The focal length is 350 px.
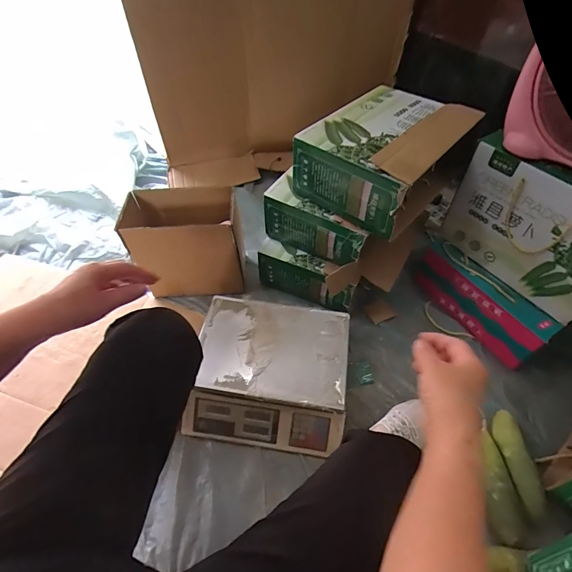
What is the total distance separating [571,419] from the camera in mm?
777

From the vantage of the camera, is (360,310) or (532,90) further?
(360,310)

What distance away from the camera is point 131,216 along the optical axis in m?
0.931

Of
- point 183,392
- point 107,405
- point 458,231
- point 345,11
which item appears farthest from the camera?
point 345,11

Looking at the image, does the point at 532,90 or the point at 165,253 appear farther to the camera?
the point at 165,253

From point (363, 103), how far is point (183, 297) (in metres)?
0.671

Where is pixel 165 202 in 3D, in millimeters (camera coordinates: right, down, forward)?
(-314, -218, 903)

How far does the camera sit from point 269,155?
4.571ft

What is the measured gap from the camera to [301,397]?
695mm

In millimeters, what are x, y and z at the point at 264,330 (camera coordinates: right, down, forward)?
(-49, 102, 793)

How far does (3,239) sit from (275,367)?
1.020m

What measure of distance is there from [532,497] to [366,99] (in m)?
0.914

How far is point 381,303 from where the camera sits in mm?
953

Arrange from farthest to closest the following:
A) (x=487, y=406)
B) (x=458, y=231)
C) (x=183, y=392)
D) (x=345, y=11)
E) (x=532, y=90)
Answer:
1. (x=345, y=11)
2. (x=458, y=231)
3. (x=487, y=406)
4. (x=532, y=90)
5. (x=183, y=392)

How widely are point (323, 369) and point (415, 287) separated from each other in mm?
397

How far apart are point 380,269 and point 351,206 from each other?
0.213 m

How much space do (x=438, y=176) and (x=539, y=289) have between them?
0.346m

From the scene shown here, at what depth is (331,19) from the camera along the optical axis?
1021mm

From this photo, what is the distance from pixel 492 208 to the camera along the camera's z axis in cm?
77.3

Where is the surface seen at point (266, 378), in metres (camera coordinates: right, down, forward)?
(-0.041, 0.194, 0.723)

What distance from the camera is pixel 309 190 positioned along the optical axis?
79.0cm

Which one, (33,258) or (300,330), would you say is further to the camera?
(33,258)

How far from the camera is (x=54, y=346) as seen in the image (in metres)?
0.875
